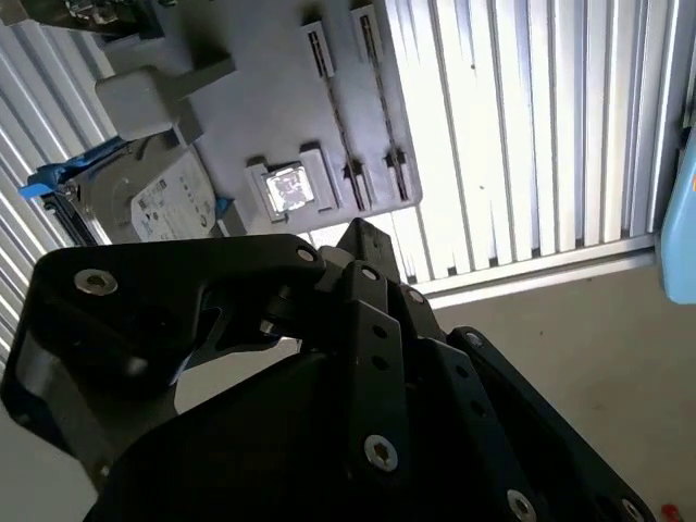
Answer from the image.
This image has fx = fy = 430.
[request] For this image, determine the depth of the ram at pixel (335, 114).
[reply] Depth: 33.3cm.
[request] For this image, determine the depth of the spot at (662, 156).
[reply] Depth: 35.1cm.
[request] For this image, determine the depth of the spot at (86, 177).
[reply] Depth: 22.8cm.
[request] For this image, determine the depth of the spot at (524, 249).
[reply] Depth: 40.1cm.
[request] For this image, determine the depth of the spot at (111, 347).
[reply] Depth: 6.8cm.
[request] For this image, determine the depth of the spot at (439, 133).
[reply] Depth: 34.6cm.
